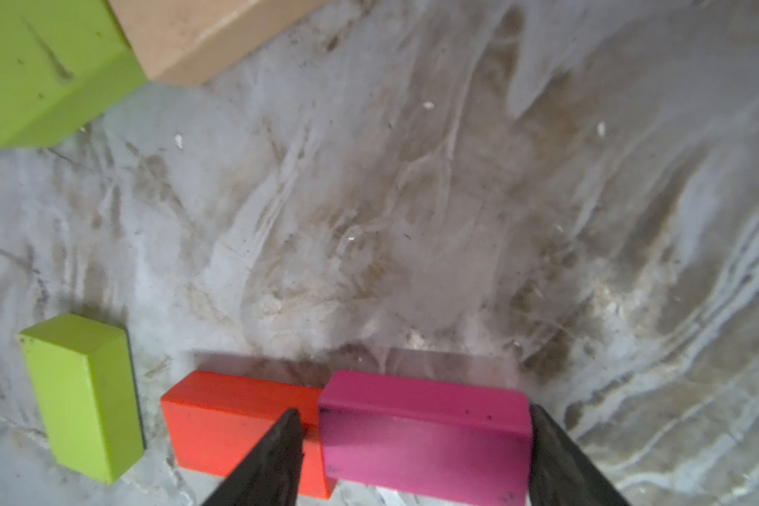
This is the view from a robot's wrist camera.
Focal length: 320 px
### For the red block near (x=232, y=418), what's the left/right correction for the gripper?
59 mm to the left

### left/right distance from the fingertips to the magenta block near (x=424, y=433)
2 mm to the right

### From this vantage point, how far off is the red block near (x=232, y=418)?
about 102 mm

